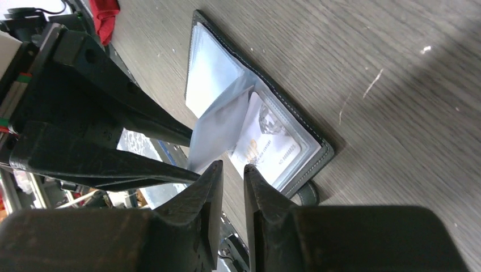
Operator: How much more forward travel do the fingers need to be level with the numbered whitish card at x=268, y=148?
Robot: ~2.9 centimetres
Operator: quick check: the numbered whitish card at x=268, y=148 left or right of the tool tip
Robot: Right
